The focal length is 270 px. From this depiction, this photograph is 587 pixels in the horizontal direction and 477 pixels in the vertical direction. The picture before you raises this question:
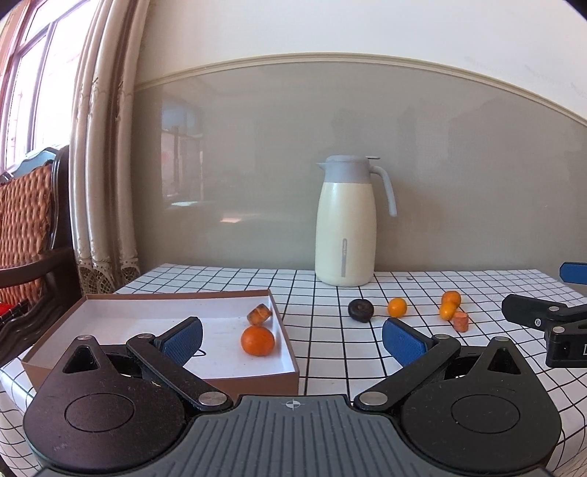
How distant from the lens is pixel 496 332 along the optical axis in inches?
13.66

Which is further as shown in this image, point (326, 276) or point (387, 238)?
point (387, 238)

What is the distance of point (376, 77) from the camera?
574 mm

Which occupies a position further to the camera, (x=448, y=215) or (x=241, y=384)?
(x=448, y=215)

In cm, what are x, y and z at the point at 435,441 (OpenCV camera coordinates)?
(3.0, 4.0, 4.2)

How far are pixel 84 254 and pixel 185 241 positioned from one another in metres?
0.305

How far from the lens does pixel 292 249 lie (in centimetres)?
69.9

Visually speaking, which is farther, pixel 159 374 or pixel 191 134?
pixel 191 134

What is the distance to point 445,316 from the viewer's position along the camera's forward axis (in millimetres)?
400

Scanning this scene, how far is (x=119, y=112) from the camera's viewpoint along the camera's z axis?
0.568 metres

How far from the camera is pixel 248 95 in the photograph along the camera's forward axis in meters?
0.622

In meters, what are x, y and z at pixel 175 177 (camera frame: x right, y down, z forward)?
(-0.326, -0.211, 0.689)

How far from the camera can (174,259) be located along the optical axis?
0.742m

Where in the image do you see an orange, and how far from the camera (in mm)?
[258,340], 325 mm

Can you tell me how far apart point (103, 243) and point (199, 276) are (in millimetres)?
301

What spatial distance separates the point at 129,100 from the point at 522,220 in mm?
1189

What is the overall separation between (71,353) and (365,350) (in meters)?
0.345

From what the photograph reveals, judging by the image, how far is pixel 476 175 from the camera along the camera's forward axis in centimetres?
59.9
